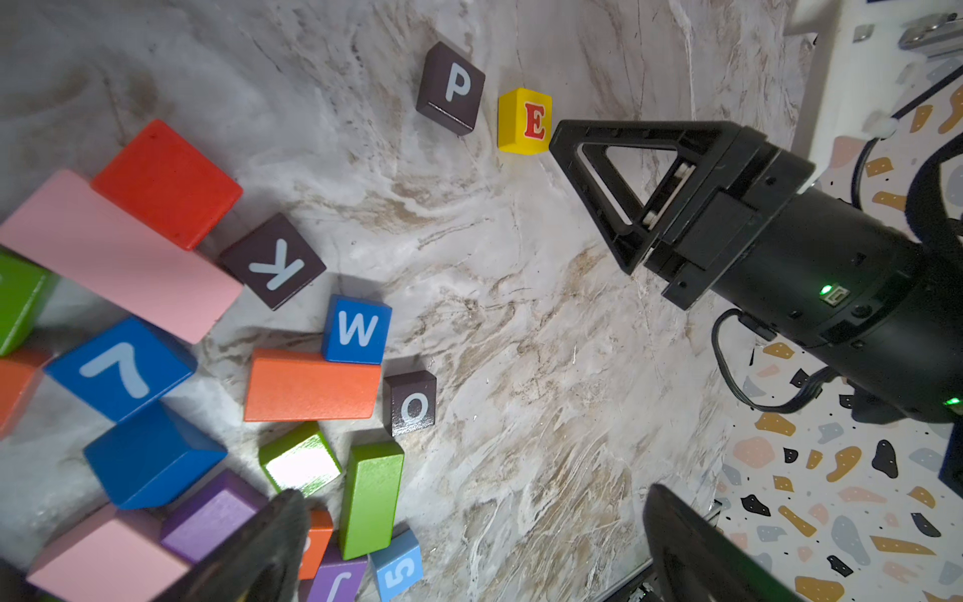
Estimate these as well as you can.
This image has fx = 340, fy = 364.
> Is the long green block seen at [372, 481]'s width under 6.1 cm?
yes
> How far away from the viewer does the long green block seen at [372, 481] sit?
19.5 cm
